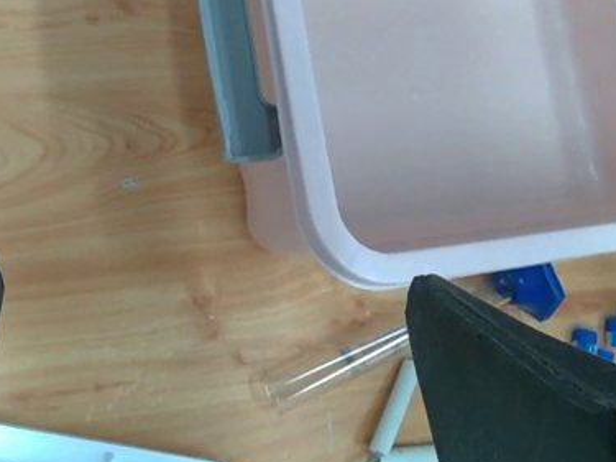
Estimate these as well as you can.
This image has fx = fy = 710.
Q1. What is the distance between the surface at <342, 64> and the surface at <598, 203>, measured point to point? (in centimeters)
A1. around 19.3 centimeters

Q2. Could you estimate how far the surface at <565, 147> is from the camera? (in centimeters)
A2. around 48.3 centimeters

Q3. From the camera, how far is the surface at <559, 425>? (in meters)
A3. around 0.091 meters

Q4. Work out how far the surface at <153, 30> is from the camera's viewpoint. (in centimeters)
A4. around 38.9 centimeters

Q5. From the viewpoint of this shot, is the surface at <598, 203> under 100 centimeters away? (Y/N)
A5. Y

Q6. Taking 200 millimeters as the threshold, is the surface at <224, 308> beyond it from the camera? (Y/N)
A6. Y

